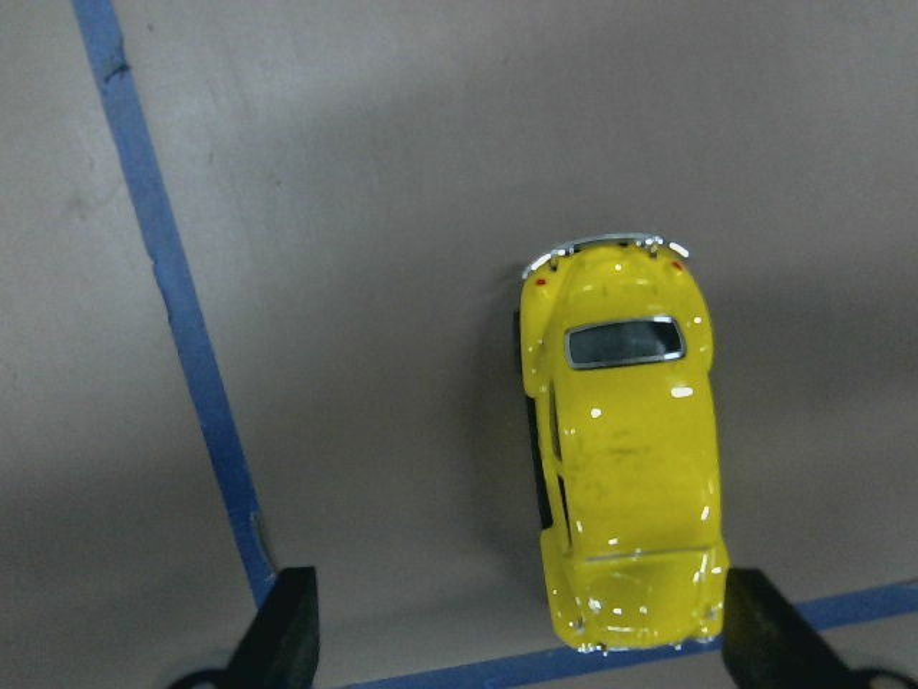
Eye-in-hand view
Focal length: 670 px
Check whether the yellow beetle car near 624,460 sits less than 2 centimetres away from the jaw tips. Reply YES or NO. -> NO
